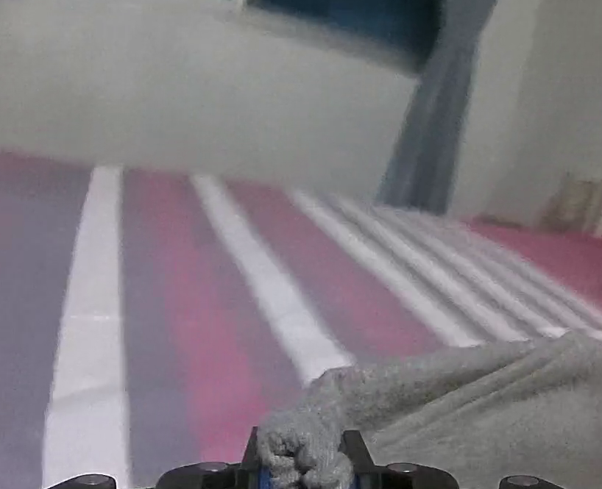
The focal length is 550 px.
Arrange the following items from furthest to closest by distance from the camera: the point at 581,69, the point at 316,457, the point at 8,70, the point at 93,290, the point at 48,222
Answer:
the point at 581,69 → the point at 8,70 → the point at 48,222 → the point at 93,290 → the point at 316,457

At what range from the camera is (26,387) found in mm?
330

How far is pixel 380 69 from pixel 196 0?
0.70m

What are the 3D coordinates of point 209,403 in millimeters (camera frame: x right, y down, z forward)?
(-65, 111, 374)

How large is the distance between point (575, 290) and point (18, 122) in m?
1.52

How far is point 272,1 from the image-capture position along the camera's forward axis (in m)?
1.73

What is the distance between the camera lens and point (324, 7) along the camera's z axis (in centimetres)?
180.1

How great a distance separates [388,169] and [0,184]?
1514mm

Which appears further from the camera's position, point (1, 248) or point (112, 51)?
point (112, 51)

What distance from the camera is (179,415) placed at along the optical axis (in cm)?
35.1

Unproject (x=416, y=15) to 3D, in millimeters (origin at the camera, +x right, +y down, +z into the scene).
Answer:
(426, -876, 1930)

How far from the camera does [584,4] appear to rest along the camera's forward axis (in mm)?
1815

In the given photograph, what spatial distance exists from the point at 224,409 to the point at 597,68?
1972 mm

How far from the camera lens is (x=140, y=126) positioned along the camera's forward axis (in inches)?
63.96

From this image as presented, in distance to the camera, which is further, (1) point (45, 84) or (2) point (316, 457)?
(1) point (45, 84)

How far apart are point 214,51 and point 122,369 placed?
1468 mm

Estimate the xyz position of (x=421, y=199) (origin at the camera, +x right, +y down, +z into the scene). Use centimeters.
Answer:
(44.5, -17.2, 201.5)

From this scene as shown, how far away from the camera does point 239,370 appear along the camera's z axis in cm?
42.5

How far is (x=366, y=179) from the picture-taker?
6.573 feet

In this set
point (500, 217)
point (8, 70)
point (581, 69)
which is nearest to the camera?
point (8, 70)

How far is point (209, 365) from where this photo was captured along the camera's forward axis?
0.42 metres

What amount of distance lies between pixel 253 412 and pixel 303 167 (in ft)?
5.14

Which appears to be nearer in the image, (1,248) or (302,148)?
(1,248)
